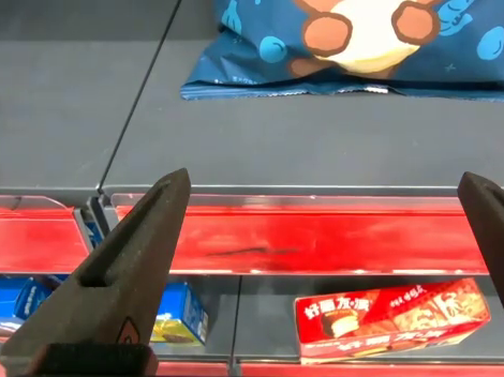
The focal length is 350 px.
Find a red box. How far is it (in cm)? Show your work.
Position in the image: (389, 315)
Edges: (298, 331), (488, 309)
Apparent size = √((488 − 298)² + (331 − 309)²) = 191 px
Physical size ≈ 23.7 cm
Distance from the camera = focal length × physical size ÷ apparent size = 350 × 23.7 ÷ 191 = 43.4 cm
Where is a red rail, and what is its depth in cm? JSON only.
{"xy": [314, 241], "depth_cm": 17.7}
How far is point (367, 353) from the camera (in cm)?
45.3
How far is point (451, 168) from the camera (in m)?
0.177
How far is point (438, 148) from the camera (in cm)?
18.6
